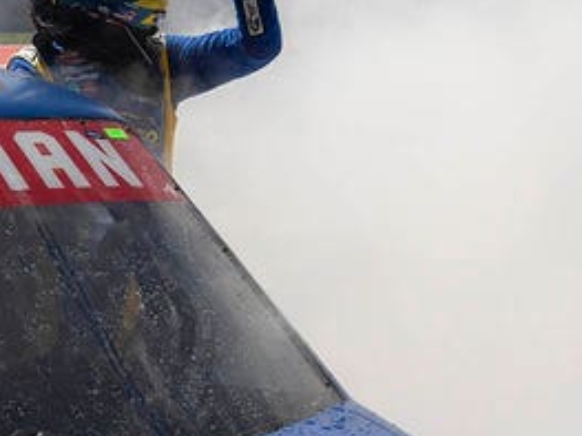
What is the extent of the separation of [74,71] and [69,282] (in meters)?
1.70

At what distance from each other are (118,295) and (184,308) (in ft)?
0.44

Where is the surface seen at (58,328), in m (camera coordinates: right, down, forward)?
(-0.36, 0.17, 2.30)

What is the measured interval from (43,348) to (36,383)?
0.07 m

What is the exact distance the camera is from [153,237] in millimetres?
2569

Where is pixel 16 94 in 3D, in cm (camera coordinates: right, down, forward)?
(-49, -22, 270)

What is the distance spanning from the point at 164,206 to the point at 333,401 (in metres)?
0.45

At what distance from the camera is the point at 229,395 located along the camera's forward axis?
7.84ft

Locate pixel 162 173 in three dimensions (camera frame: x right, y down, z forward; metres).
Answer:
(-0.23, -0.08, 2.75)

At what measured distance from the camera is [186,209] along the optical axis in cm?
272

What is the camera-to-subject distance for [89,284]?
239 centimetres

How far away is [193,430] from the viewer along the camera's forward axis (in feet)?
7.46

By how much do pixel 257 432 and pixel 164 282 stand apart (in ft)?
1.07

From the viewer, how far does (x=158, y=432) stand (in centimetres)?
224

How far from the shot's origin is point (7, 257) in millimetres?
2329

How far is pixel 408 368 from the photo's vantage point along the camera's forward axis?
21.2ft

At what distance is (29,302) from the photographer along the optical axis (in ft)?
7.56

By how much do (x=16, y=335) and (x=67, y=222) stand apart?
0.26 meters
